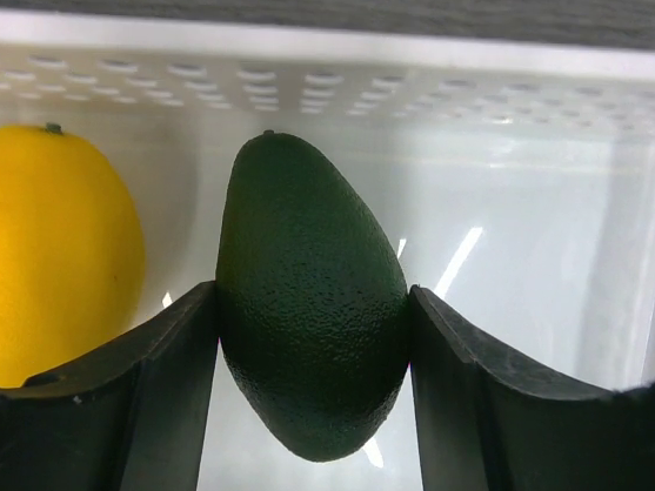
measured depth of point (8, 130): 12.3 cm
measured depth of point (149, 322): 10.5 cm
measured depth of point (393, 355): 12.0 cm
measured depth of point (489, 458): 6.5 cm
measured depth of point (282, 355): 11.4 cm
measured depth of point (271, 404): 11.9 cm
